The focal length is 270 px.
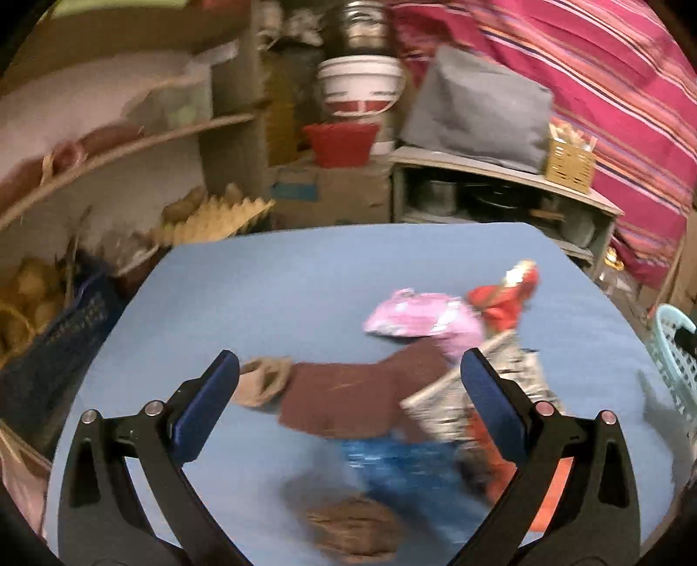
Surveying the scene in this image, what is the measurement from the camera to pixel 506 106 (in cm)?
56.1

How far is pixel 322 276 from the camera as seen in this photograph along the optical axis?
33.9 cm

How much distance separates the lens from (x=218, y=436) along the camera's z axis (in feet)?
0.560

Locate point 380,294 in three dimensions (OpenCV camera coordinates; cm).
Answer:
(3.7, 2.0, 31.0)

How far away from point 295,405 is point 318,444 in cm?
3.6

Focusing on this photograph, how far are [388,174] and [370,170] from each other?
0.050 metres

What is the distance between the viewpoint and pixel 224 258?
0.385 meters

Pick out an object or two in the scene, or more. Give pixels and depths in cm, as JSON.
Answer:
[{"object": "pink wrapper", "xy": [418, 319], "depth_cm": 23.3}, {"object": "blue wrapper", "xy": [400, 470], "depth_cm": 12.2}, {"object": "red wrapper", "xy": [505, 299], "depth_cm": 23.0}, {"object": "black-and-white printed wrapper", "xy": [448, 404], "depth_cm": 15.3}, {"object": "blue table", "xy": [284, 287], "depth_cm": 32.6}, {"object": "brown wrapper", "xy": [348, 398], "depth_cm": 18.5}]

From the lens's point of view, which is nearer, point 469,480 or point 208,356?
point 469,480

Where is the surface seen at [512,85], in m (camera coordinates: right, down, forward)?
(0.480, -0.562, 0.523)

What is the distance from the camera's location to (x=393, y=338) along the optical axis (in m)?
0.255

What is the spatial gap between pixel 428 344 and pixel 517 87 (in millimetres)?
805

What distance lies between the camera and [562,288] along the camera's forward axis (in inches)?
11.72

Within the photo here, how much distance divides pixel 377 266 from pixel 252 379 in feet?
0.735

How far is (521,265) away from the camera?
23.2 cm

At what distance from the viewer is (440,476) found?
0.380 feet

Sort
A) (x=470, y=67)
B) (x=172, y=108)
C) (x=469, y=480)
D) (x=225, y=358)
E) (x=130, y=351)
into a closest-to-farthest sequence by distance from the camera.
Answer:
(x=225, y=358)
(x=469, y=480)
(x=130, y=351)
(x=172, y=108)
(x=470, y=67)

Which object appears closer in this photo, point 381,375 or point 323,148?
point 381,375
